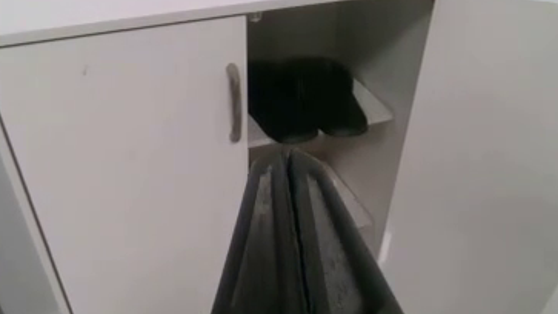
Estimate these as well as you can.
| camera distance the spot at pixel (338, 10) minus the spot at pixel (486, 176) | 158 millimetres. |
